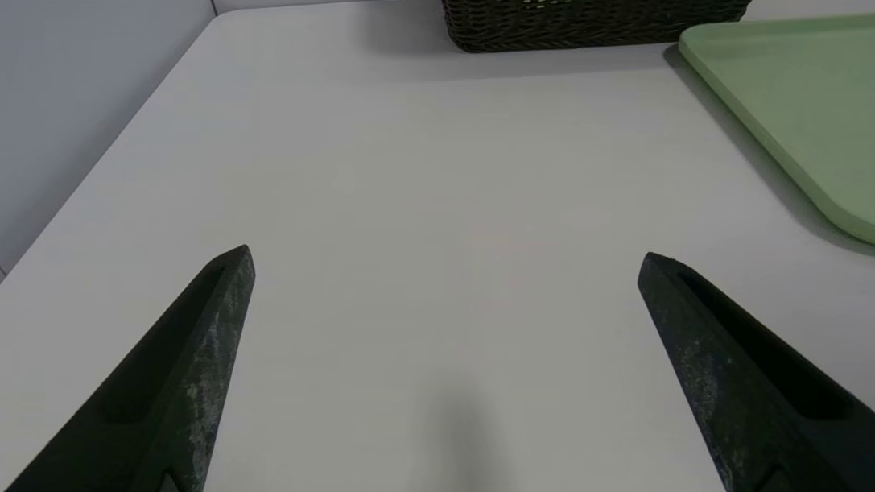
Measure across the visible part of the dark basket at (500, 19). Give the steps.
Real span: about 23.0 cm
Edges: (446, 20), (735, 20)
Span in the image = 735 - 446 = 289 px
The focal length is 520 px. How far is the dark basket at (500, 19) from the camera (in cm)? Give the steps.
Depth = focal length * real span / span in the image = 520 * 23.0 / 289 = 41.4 cm
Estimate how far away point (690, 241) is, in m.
0.255
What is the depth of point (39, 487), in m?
0.064
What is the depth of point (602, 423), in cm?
19.0
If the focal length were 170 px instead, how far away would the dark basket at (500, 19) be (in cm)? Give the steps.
Depth = focal length * real span / span in the image = 170 * 23.0 / 289 = 13.5 cm
